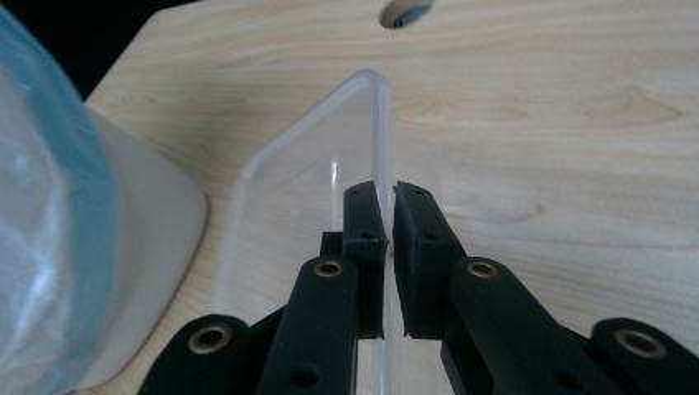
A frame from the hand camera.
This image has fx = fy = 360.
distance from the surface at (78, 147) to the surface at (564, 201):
265mm
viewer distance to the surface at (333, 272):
74mm
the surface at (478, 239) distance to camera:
187mm
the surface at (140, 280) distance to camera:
246mm
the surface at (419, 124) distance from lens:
242mm
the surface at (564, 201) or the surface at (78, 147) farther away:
the surface at (78, 147)
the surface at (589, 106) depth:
193mm
